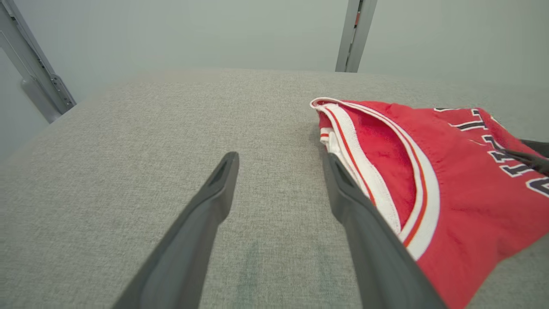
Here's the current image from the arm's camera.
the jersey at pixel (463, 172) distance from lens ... 6 inches
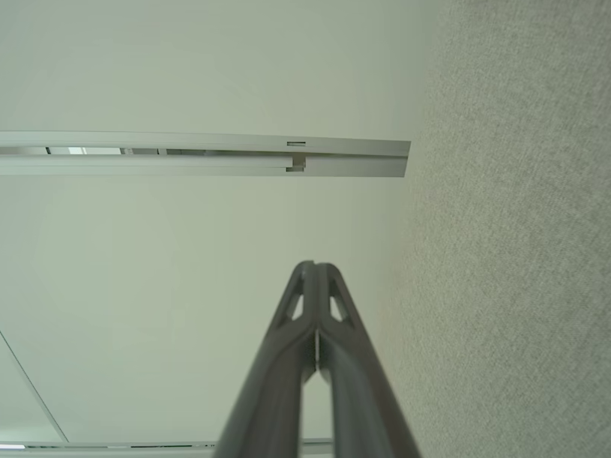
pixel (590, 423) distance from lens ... 6 inches
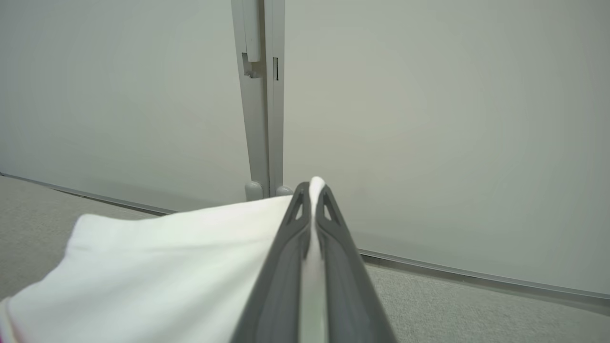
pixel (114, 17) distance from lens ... 15 inches
